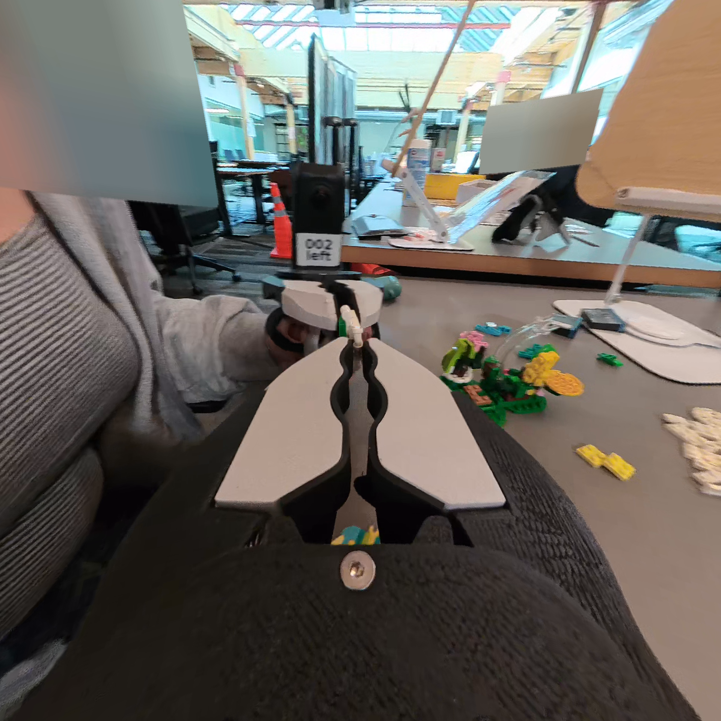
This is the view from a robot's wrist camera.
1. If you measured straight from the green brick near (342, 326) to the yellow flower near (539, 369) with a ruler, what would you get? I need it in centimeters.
19.2 centimeters
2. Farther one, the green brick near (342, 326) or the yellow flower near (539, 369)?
the yellow flower
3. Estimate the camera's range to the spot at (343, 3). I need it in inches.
160.8 inches
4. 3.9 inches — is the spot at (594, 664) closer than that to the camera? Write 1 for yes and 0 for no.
1
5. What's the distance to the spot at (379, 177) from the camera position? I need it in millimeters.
4190 millimeters
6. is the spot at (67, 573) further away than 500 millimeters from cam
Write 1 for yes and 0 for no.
0
